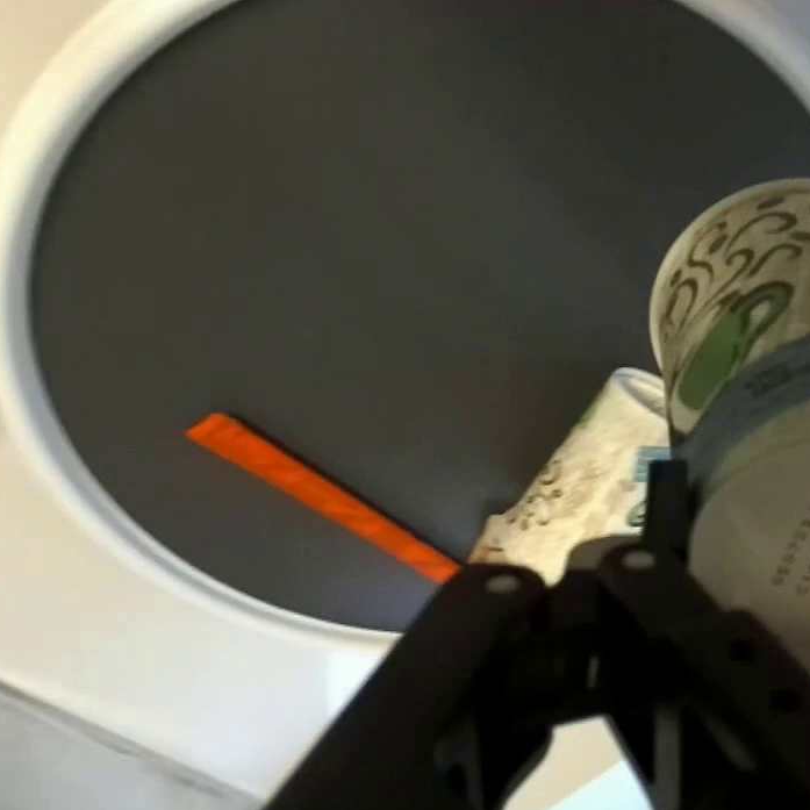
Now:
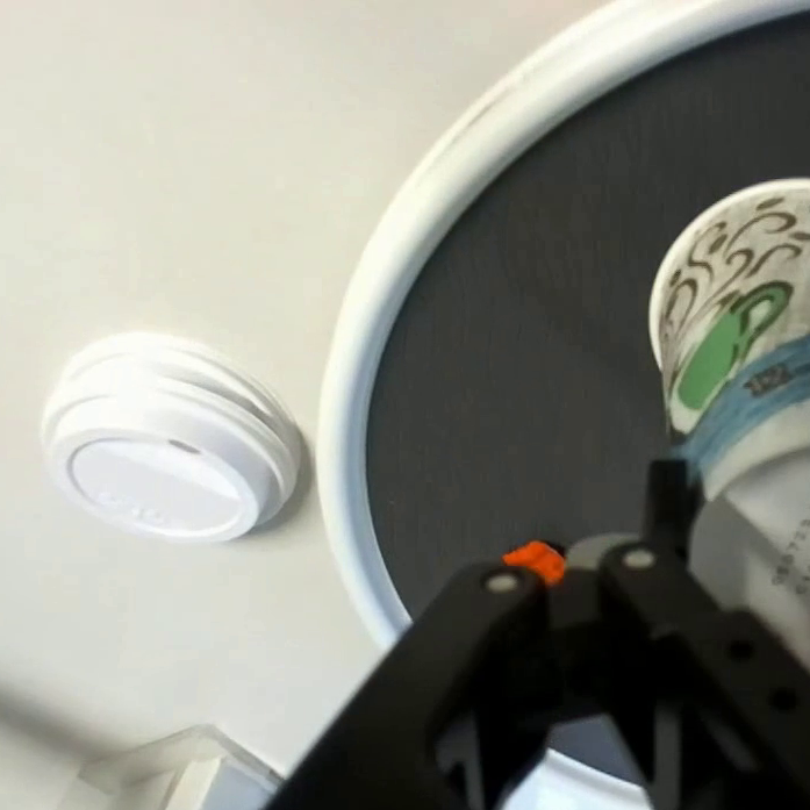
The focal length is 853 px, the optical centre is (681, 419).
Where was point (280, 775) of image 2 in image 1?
[12, 686]
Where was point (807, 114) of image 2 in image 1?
[371, 44]
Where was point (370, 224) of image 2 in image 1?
[2, 144]
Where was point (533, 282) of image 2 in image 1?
[167, 188]
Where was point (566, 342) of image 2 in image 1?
[207, 238]
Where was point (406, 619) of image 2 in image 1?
[106, 505]
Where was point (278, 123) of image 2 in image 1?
out of view
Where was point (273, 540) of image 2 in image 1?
out of view
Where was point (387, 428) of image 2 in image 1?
[52, 327]
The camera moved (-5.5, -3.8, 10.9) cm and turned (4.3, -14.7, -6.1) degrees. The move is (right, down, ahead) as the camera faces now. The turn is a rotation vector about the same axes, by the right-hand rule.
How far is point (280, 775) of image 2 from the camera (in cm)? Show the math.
Same point in image 1: (12, 686)
Lens distortion: small
Without the rotation = (12, 686) rotated by (-4.3, 14.7, 6.1) degrees = (279, 659)
Parallax in y = 659 - 775 = -116 px
Pixels from centre = 659 - 419 = 240 px
Depth = (focal length * move down - pixels from centre * move ahead) / parallax = (853 * (-3.8) - 240 * 10.9) / (-116) = (-3241.4 - 2616) / (-116) = -5857.4 / (-116) = 50.5 cm
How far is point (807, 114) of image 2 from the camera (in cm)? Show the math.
Same point in image 1: (371, 44)
Lens distortion: small
Without the rotation = (371, 44) rotated by (-4.3, 14.7, 6.1) degrees = (642, 118)
Parallax in x = 642 - 807 = -165 px
Pixels from centre = 642 - 681 = -39 px
Depth = (focal length * move right - pixels from centre * move ahead) / parallax = (853 * (-5.5) - (-39) * 10.9) / (-165) = (-4691.5 - (-425.1)) / (-165) = -4266.4 / (-165) = 25.9 cm
